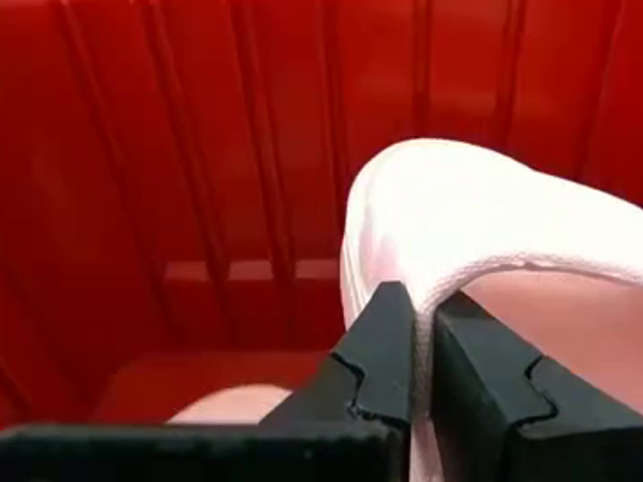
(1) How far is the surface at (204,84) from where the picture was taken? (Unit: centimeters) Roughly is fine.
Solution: ~23 centimeters
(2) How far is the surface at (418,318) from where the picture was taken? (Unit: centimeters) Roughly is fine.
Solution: ~9 centimeters
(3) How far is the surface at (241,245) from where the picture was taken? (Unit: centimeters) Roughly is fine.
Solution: ~28 centimeters
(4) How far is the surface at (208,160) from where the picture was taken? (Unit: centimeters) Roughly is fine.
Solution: ~25 centimeters
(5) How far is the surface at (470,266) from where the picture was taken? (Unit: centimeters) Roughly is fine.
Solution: ~10 centimeters
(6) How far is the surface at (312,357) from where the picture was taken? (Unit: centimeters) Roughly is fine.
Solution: ~31 centimeters
